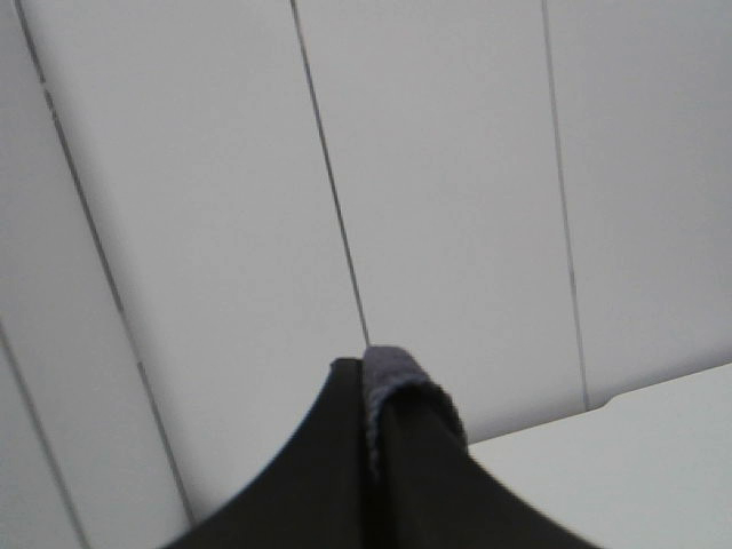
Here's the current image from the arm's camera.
Query: Tell me how far into the scene the spot at (483, 221) sits, measured from the camera. Measure in cm.
Result: 102.9 centimetres
Query: the spot at (45, 480) or the spot at (420, 47) nearer to camera
Result: The spot at (45, 480)
Query: what depth is the spot at (445, 502) at
Measure in cm.
Result: 6.8 centimetres
Query: From this vantage point, how far off is the spot at (133, 309)? Measure in cm.
Result: 98.1 centimetres
